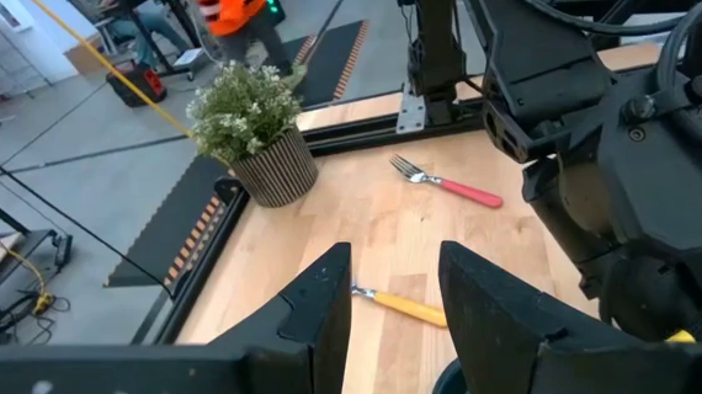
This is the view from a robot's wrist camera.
Q1. Find the depth of the point at x=40, y=171.
A1. around 385.8cm

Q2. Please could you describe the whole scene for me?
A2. A wooden table edged with black rails holds a red-handled fork, a utensil with a yellow handle and a plant in a striped pot, with black gripper fingers in the foreground. Black robotic equipment fills the right side. Behind the table is a grey floor with dark mats, cables and people partly in view, one wearing bright orange.

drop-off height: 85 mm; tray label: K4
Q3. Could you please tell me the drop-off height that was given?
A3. The drop-off height given is 85 mm.

Q4. From where this photo was taken, how far away is the point at x=419, y=174?
A4. around 62.2cm

Q5. Which is farther from the spot the photo was taken from, the point at x=365, y=264 or the point at x=95, y=159?
A5. the point at x=95, y=159

Q6. Can you tell how far the fork at x=448, y=187 is from the camera?
A6. around 57.7cm

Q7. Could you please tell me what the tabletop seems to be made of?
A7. Light-coloured wood

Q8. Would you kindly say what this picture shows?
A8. A robot's gripper is held over a wooden worktable with a red-handled fork, a yellow-handled utensil and a potted plant.

